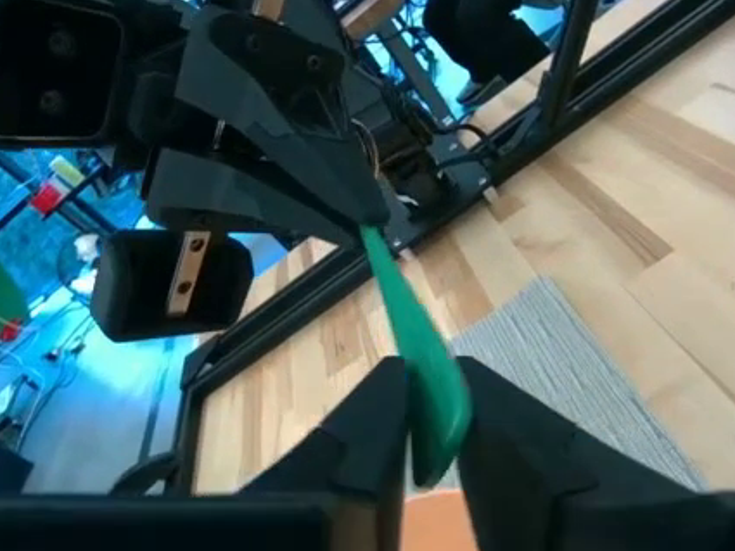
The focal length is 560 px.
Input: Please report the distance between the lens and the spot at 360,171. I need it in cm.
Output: I'd say 18.2cm.
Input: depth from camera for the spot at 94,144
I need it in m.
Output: It's roughly 0.218m from the lens.
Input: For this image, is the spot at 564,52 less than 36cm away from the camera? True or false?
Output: false
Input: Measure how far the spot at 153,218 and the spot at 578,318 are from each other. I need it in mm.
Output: My estimate is 305mm.
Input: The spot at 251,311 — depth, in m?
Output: Somewhere near 0.724m.
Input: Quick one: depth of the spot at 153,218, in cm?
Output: The camera is 21.8cm from the spot at 153,218.
